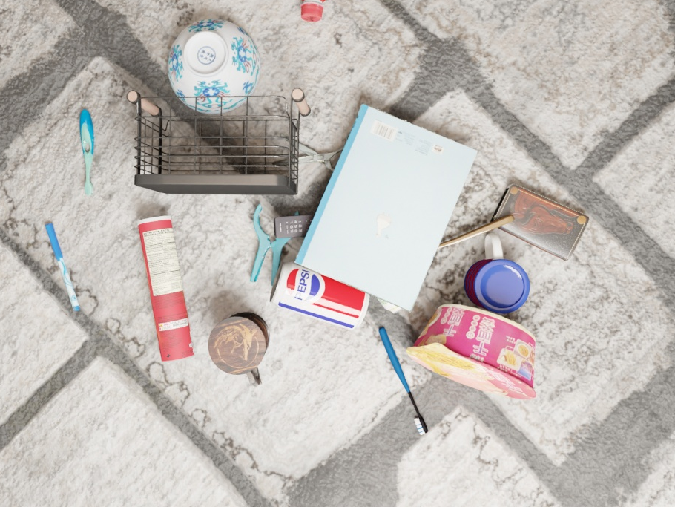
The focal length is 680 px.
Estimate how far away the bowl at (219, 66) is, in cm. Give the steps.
Edge pixels: (213, 19), (213, 114)
Real size across the line of sight ≈ 14.1 cm
Apparent size = 114 − 19 = 95 px
Depth = focal length × real size ÷ apparent size = 680 × 14.1 ÷ 95 = 100.9 cm
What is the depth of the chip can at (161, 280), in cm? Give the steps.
Edge pixels: (154, 216), (179, 359)
Real size across the line of sight ≈ 21.7 cm
Apparent size = √((179 − 154)² + (359 − 216)²) = 145 px
Depth = focal length × real size ÷ apparent size = 680 × 21.7 ÷ 145 = 101.8 cm
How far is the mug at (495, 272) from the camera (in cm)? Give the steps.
Edge pixels: (484, 237), (528, 296)
Real size across the line of sight ≈ 10.4 cm
Apparent size = √((528 − 484)² + (296 − 237)²) = 74 px
Depth = focal length × real size ÷ apparent size = 680 × 10.4 ÷ 74 = 95.6 cm
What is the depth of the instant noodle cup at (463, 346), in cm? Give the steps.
Edge pixels: (408, 348), (536, 394)
Real size across the line of sight ≈ 18.7 cm
Apparent size = √((536 − 408)² + (394 − 348)²) = 136 px
Depth = focal length × real size ÷ apparent size = 680 × 18.7 ÷ 136 = 93.5 cm
